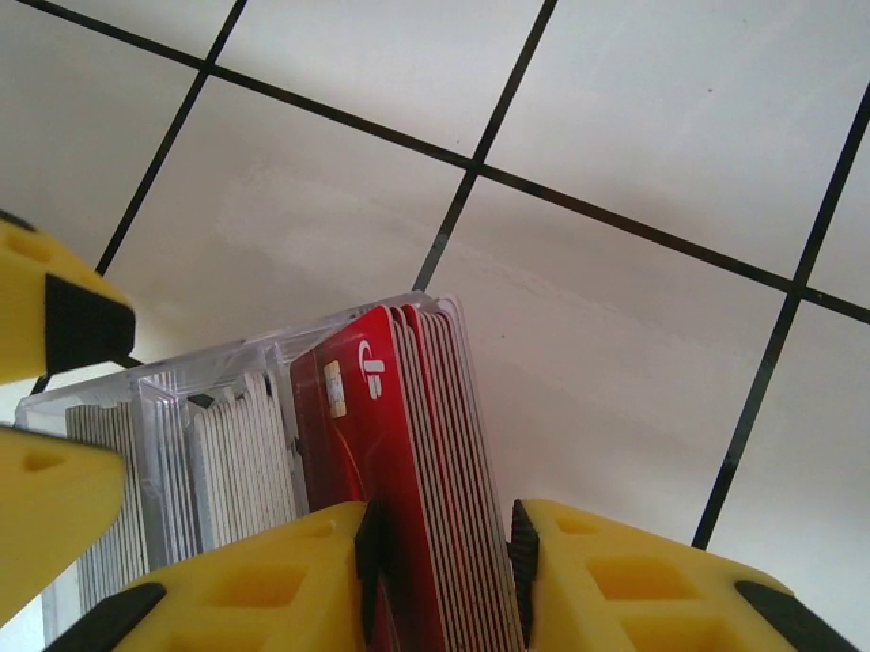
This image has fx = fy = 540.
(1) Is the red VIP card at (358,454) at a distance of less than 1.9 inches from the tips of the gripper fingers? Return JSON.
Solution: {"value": true}
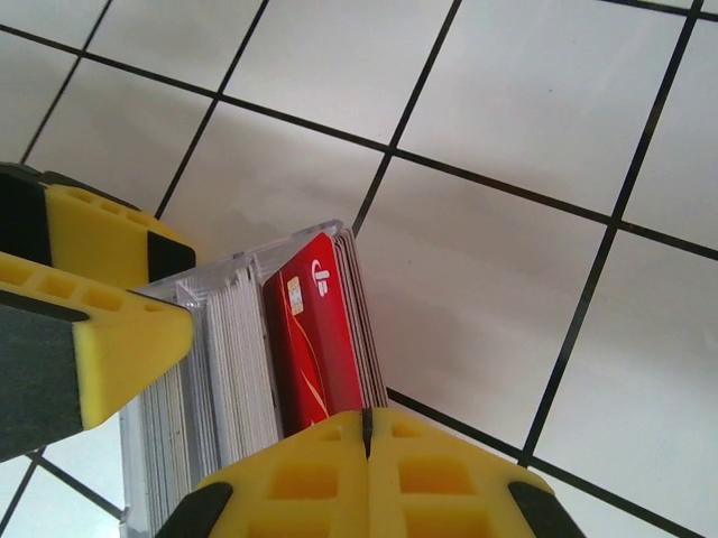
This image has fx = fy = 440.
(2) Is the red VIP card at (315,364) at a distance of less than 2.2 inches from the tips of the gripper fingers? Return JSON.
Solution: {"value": true}
